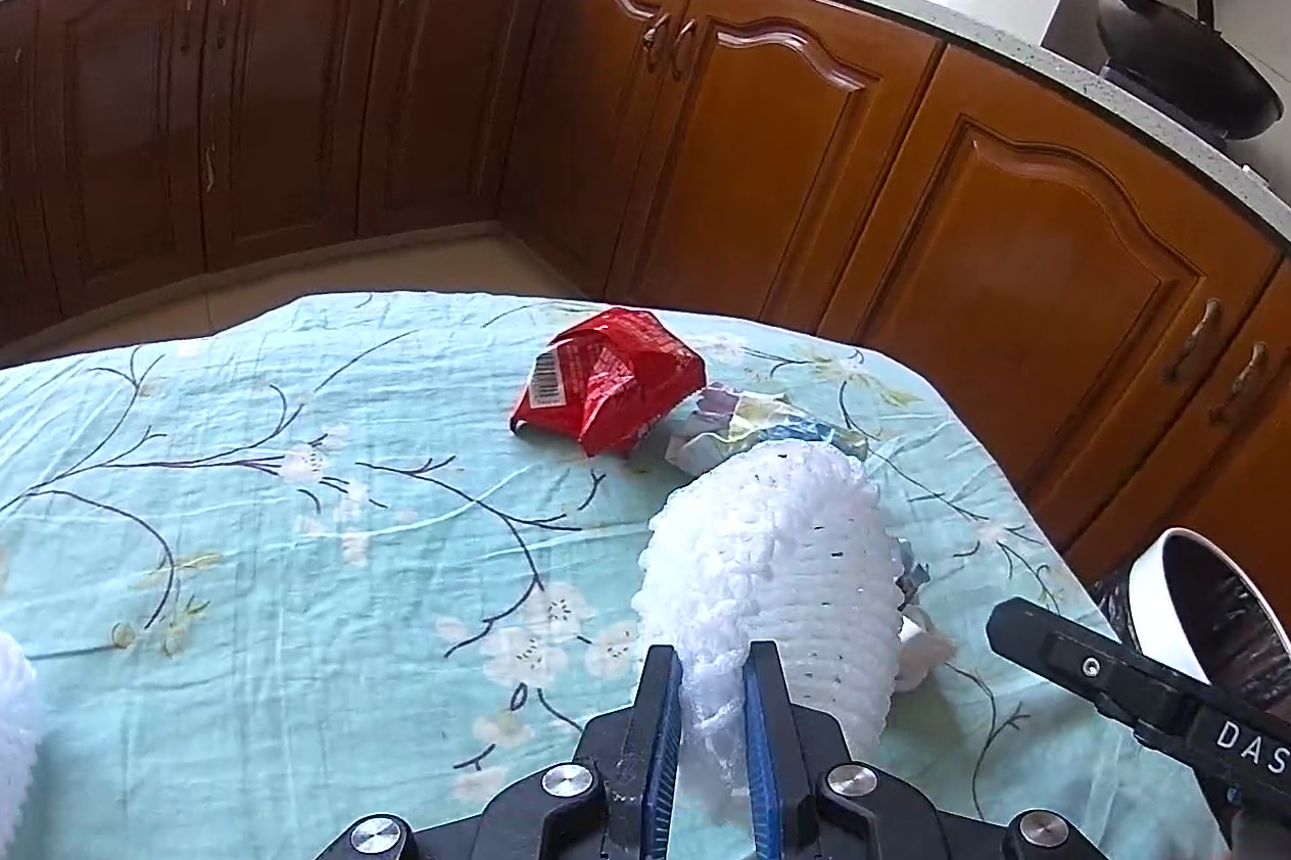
The vector from the red wrapper at (612, 372) to the teal floral cloth at (283, 570) has a length of 15 cm.
The real width of the red wrapper is roughly 7 cm.
The teal floral cloth has a depth from the camera of 18 cm.
Seen from the camera, the red wrapper lies at a depth of 26 cm.
